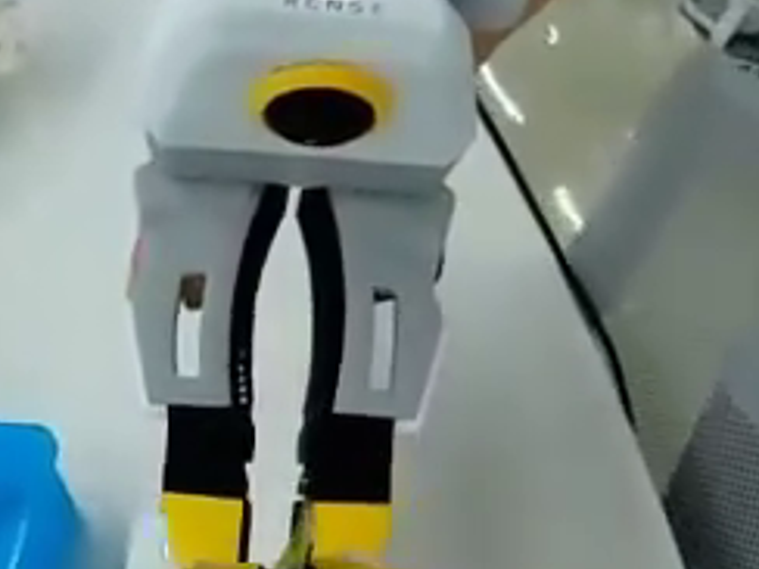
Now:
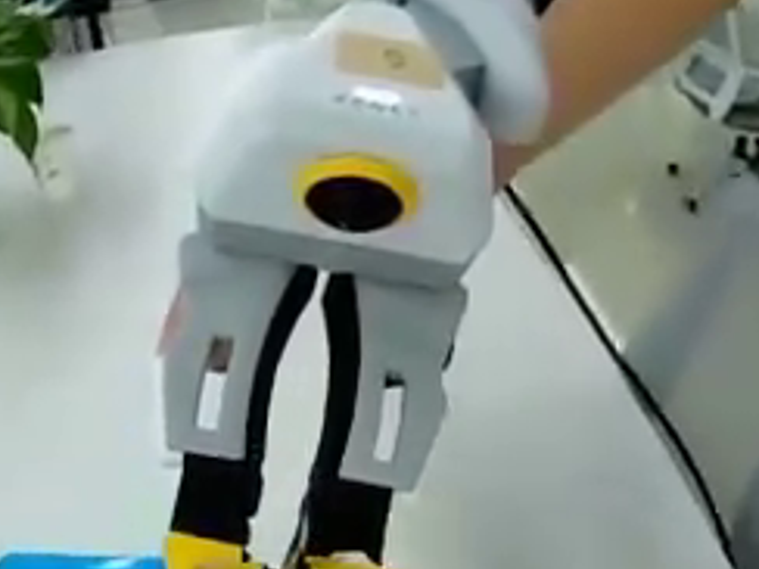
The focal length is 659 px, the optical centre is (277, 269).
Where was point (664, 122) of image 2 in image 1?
[665, 41]
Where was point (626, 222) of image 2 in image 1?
[623, 142]
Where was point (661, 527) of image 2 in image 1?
[581, 448]
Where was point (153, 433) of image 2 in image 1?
[39, 301]
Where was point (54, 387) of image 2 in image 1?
out of view
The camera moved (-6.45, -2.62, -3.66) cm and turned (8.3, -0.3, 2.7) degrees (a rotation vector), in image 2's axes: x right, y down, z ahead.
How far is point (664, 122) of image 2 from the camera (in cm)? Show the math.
Match in image 1: (665, 41)
Lens distortion: too large to triangulate
Depth ≈ 291.2 cm
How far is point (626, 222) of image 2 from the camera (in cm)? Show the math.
Match in image 1: (623, 142)
Lens distortion: too large to triangulate
Depth ≈ 214.1 cm
